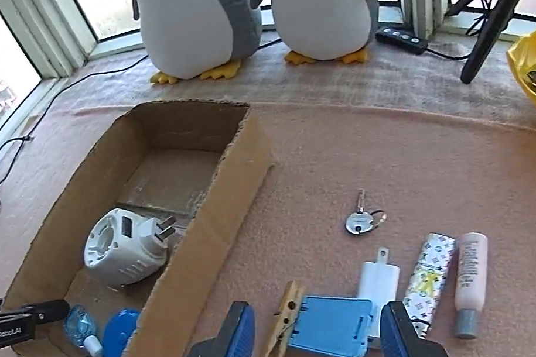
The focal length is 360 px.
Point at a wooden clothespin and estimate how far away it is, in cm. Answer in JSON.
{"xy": [282, 328], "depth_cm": 22.9}
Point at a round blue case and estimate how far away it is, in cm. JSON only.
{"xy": [120, 331], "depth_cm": 24.0}
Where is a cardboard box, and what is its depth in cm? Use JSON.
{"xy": [232, 214], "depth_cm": 27.6}
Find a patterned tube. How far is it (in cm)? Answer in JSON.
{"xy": [425, 279], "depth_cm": 23.4}
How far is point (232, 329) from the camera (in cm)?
9.8
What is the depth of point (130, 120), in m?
0.343
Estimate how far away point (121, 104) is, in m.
0.474
